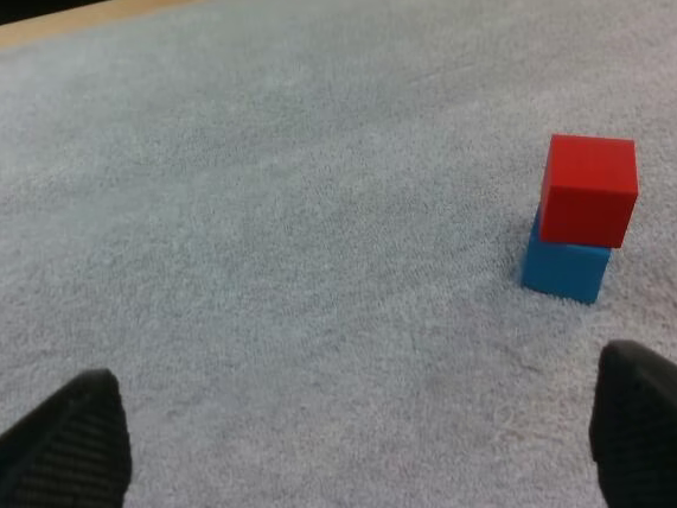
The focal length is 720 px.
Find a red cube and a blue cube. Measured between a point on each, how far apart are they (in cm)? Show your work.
Red cube: at (589, 190), depth ≈ 30.6 cm
Blue cube: at (560, 270), depth ≈ 34.9 cm
Offset in the image plane ≈ 3.6 cm
Depth offset = 34.9 - 30.6 = 4.3 cm
Straight-line distance = sqrt(offset in the image plane^2 + depth offset^2) = sqrt(3.6^2 + 4.3^2) = 5.6 cm
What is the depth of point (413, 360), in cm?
35.1
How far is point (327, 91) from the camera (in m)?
0.52
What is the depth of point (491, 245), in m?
0.40
